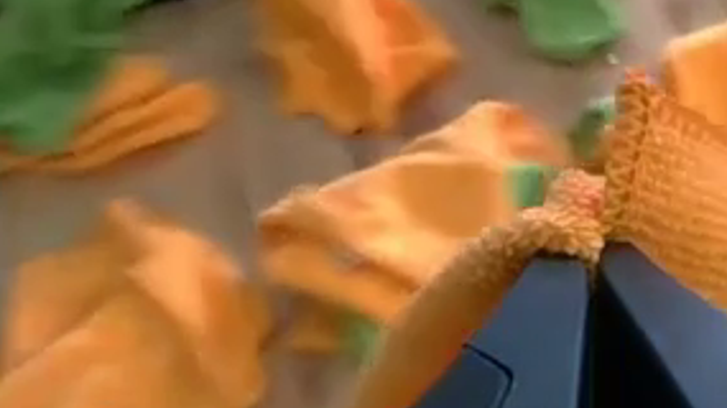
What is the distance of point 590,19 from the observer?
2.334 ft

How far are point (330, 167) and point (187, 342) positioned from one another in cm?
18.1

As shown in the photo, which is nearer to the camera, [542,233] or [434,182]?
[542,233]

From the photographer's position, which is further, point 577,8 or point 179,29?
point 179,29

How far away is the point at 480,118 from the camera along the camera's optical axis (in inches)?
25.58

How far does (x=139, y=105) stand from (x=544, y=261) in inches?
26.96

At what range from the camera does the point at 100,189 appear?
2.395 feet

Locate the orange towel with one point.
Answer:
[585, 197]

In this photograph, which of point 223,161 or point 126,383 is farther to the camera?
point 223,161

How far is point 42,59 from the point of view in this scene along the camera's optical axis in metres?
0.741

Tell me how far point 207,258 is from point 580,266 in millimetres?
575

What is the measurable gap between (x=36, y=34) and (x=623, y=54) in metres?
0.494

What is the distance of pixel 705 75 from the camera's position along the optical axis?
0.573 metres

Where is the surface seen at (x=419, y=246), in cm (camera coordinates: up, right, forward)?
(-2.8, 4.0, 57.4)

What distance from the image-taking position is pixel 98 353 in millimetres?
611

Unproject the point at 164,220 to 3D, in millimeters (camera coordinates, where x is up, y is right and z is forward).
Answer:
(-11, -153, 700)

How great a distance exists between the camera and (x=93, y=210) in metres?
0.718

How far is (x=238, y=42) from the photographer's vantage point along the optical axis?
0.808 m
